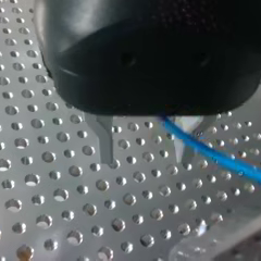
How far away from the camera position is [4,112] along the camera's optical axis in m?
0.225

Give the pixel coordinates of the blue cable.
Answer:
(218, 159)

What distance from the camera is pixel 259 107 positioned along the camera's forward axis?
321mm

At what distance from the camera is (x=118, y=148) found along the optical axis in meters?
0.238

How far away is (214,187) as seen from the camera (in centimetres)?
24.4

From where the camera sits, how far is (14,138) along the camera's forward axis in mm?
215

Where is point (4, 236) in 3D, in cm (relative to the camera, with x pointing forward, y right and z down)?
(17.7, -6.8, 5.8)

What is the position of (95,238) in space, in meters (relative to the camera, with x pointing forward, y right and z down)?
(0.192, -0.021, 0.064)

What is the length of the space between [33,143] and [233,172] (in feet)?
0.499

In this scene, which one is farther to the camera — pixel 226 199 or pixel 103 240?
pixel 226 199

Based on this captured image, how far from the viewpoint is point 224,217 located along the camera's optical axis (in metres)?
0.229

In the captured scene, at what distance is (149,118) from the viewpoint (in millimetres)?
265

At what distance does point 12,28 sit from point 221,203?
218 millimetres

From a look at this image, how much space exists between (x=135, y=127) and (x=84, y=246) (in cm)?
10.2

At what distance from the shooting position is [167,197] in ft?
0.740

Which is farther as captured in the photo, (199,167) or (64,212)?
(199,167)

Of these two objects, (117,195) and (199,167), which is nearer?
(117,195)

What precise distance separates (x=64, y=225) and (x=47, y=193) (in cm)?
2.3
